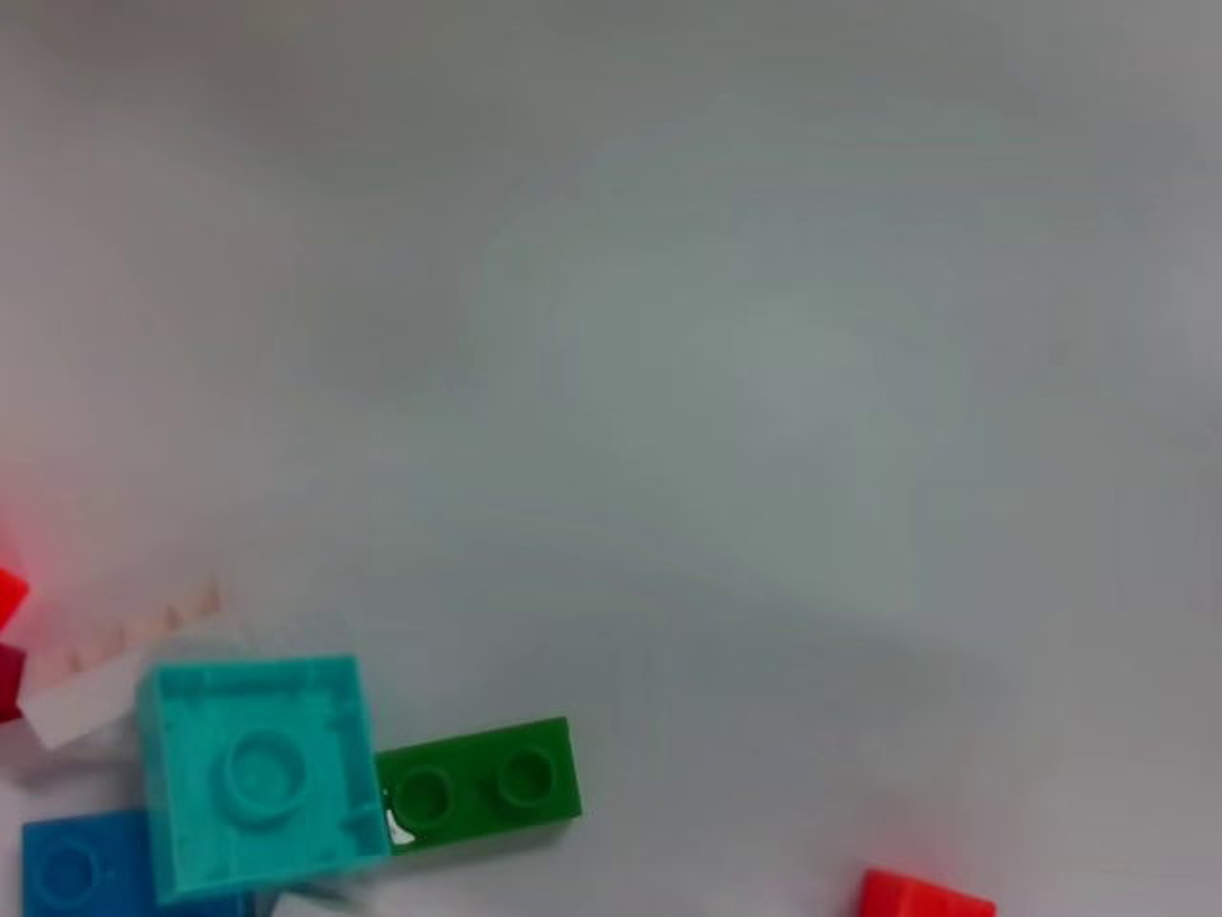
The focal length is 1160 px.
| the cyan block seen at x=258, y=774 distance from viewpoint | 172 mm |
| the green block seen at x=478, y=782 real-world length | 30 mm |
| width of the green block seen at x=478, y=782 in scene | 16 mm |
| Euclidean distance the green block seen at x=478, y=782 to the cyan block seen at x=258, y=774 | 33 mm |
